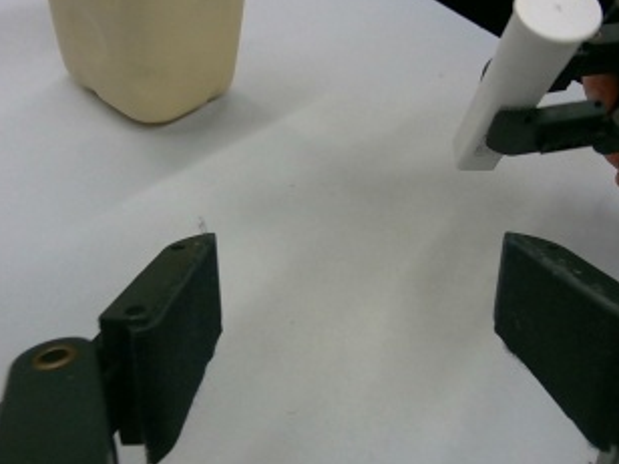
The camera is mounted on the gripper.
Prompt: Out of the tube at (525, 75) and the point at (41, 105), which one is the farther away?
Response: The point at (41, 105)

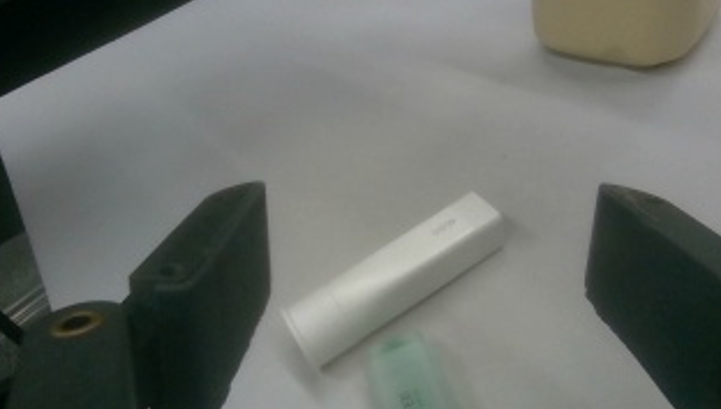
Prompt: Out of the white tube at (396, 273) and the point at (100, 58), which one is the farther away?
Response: The point at (100, 58)

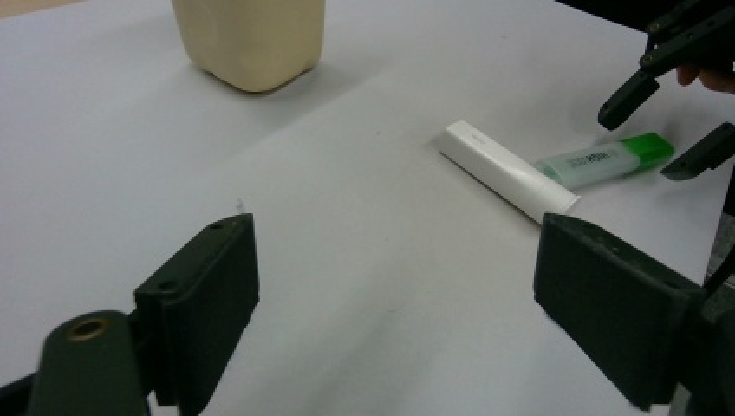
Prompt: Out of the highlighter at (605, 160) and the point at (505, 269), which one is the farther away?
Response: The highlighter at (605, 160)

